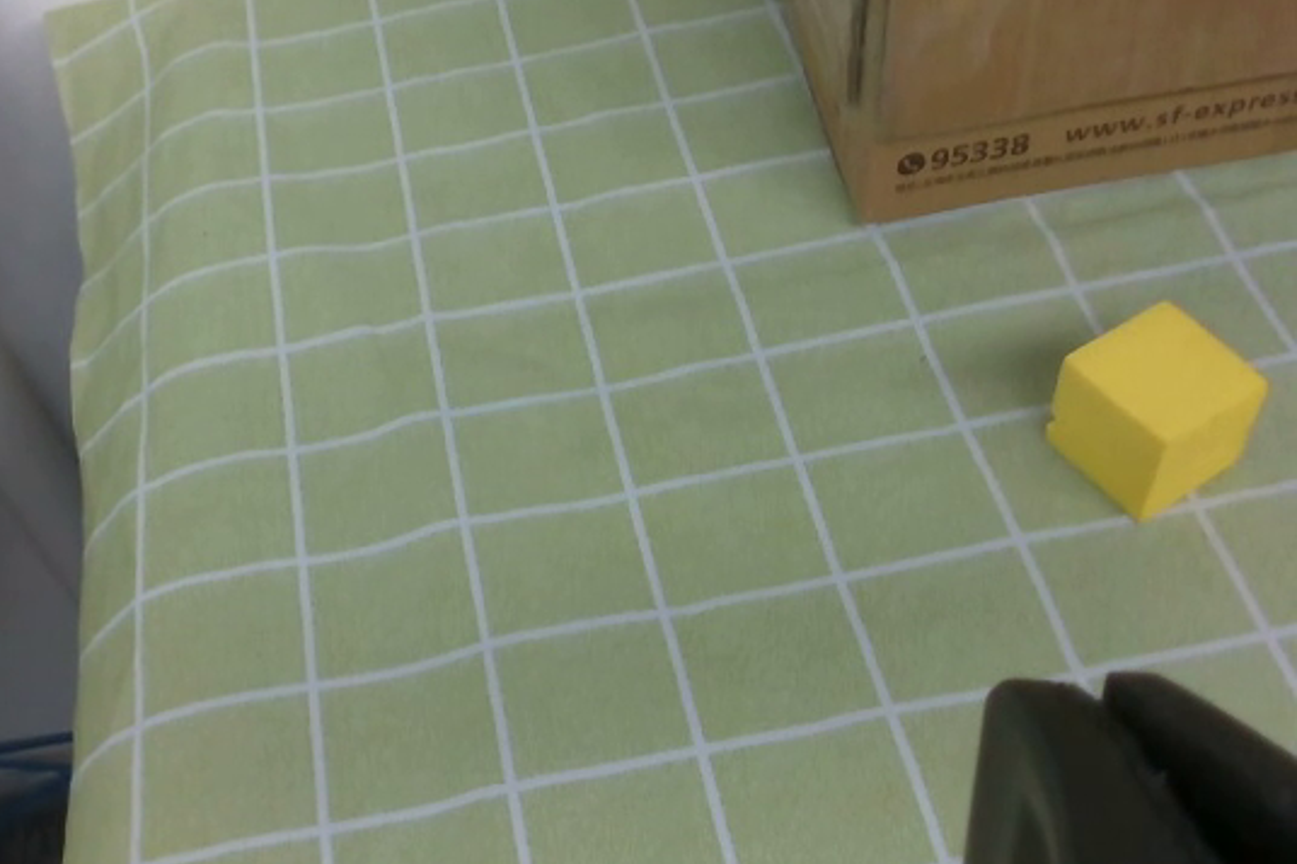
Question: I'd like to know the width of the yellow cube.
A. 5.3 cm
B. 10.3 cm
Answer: A

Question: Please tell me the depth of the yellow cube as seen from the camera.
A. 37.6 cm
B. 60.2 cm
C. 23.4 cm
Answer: A

